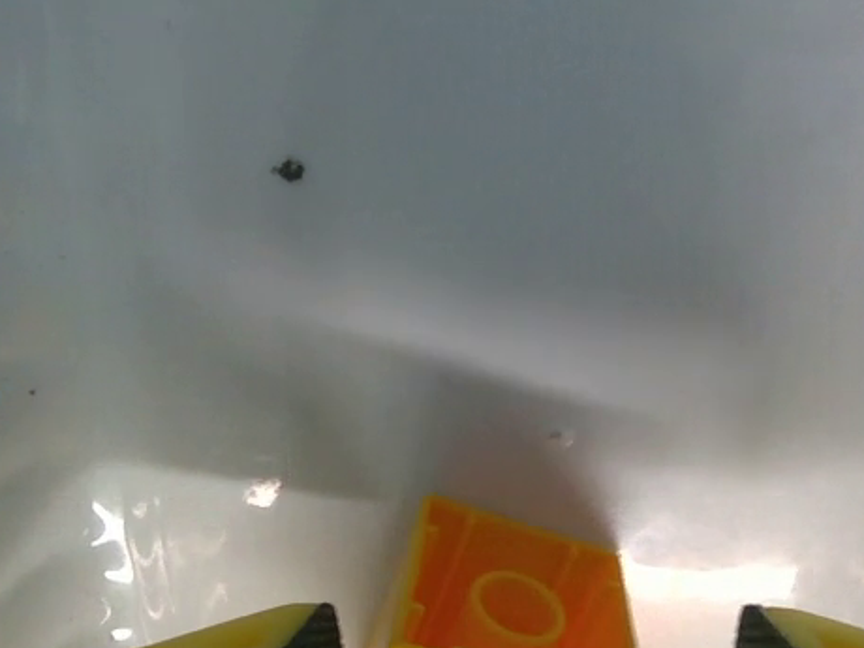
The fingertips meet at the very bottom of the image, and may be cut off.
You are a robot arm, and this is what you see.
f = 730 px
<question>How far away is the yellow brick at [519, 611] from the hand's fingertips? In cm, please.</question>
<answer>0.5</answer>
